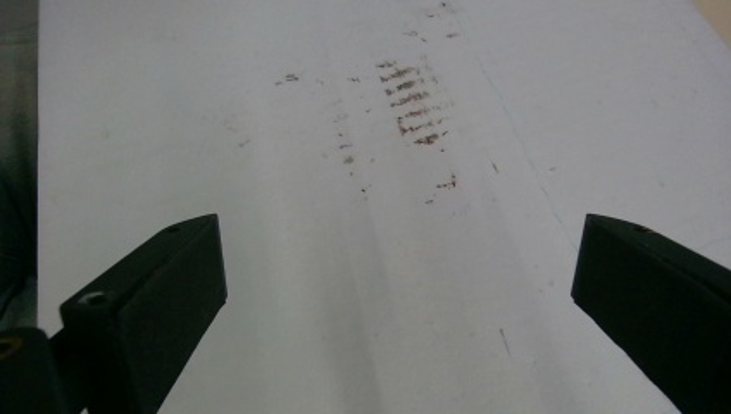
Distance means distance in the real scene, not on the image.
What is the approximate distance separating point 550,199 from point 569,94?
0.088 m

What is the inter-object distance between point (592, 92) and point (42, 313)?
1.222ft

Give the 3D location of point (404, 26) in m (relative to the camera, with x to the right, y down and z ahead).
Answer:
(0.030, -0.136, 0.282)

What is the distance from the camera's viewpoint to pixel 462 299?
0.213 m

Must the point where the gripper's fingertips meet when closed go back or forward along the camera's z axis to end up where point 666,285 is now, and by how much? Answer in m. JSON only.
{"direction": "back", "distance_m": 0.042}

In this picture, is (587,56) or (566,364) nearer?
(566,364)

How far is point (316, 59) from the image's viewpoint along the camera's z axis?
0.874 feet

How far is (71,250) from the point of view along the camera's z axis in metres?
0.209

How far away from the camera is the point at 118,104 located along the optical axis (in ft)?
0.800

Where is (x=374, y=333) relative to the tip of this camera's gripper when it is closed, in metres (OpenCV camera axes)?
(-0.003, 0.063, 0.091)

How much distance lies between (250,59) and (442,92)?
0.448 ft

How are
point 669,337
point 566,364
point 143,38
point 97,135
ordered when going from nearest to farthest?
1. point 669,337
2. point 566,364
3. point 97,135
4. point 143,38

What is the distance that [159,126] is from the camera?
240 millimetres

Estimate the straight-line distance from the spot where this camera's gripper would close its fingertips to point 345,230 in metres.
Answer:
0.113

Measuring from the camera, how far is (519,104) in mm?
264

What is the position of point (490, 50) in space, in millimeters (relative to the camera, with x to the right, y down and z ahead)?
(94, -117, 280)

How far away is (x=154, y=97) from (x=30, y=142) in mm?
238

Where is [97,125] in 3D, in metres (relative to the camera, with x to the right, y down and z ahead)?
(-0.171, -0.052, 0.238)

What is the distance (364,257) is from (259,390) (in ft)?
0.289

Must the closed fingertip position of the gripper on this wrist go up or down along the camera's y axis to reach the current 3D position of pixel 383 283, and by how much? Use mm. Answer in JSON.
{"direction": "down", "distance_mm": 37}

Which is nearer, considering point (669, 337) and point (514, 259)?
point (669, 337)

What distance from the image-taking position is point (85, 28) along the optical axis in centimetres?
26.4

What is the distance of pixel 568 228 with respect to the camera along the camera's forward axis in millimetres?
233

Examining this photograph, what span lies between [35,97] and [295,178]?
33.9 centimetres

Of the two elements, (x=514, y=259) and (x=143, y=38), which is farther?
(x=143, y=38)

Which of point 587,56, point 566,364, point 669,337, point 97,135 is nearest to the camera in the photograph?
point 669,337

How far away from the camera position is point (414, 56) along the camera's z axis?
0.273 meters
